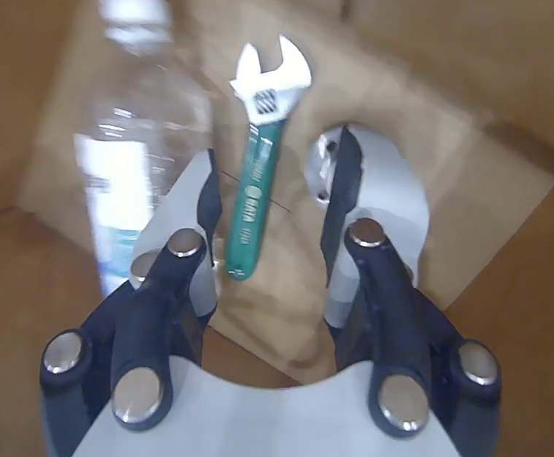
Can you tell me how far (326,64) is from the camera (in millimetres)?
178

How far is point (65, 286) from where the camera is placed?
234 mm

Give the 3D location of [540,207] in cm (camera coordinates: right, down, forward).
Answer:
(14.2, -1.0, 18.7)

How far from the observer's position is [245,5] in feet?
0.56

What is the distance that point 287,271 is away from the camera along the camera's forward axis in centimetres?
24.0

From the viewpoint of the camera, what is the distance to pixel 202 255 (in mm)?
86

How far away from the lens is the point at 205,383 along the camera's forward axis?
0.07 m

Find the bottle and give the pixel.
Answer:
(127, 150)

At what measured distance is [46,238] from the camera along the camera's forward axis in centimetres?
25.3

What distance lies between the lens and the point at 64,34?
19.4cm

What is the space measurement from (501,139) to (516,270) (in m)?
0.07

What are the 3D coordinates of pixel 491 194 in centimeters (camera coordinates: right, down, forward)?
(11.9, -1.7, 19.3)

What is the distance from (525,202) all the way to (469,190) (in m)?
0.03

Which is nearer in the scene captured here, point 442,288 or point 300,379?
point 442,288

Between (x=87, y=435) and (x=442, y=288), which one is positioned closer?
(x=87, y=435)

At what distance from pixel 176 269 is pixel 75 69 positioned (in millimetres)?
199

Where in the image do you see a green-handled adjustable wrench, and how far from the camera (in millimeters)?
[262, 135], 190 millimeters

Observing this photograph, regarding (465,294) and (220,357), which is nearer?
(465,294)

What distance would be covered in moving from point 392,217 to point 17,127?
0.24 metres
